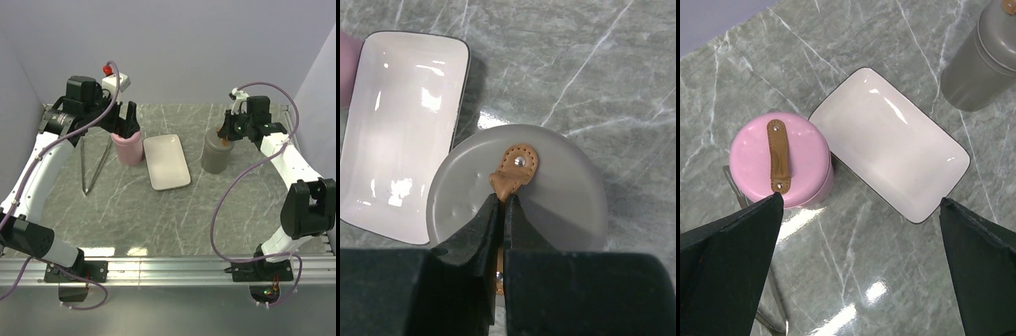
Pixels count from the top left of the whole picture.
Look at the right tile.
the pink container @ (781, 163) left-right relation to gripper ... Left
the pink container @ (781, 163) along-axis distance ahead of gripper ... 0.10m
